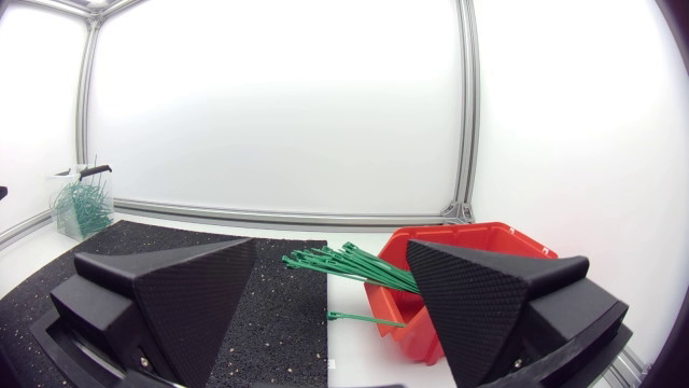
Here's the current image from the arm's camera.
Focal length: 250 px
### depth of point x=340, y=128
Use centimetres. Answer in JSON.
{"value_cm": 61}

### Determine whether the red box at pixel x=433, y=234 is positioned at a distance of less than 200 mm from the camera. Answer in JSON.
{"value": false}

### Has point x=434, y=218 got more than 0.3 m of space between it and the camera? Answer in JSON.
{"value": true}

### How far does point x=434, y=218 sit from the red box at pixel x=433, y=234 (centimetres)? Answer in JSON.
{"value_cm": 33}

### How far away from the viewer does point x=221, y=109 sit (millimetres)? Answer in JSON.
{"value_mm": 585}

